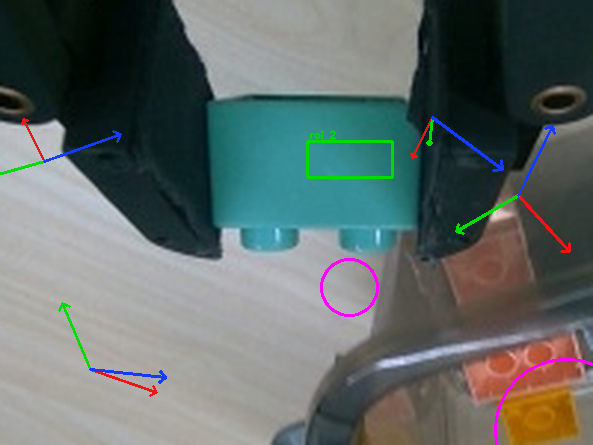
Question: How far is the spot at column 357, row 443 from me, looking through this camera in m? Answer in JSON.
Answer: {"result_m": 0.16}

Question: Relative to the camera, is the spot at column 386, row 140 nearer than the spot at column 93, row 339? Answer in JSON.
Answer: {"result": true}

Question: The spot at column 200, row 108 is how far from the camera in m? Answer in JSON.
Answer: {"result_m": 0.09}

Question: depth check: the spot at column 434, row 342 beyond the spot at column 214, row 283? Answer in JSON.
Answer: {"result": false}

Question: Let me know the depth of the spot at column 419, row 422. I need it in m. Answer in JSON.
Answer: {"result_m": 0.24}

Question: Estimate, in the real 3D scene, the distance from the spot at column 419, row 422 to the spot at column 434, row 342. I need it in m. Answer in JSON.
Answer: {"result_m": 0.11}

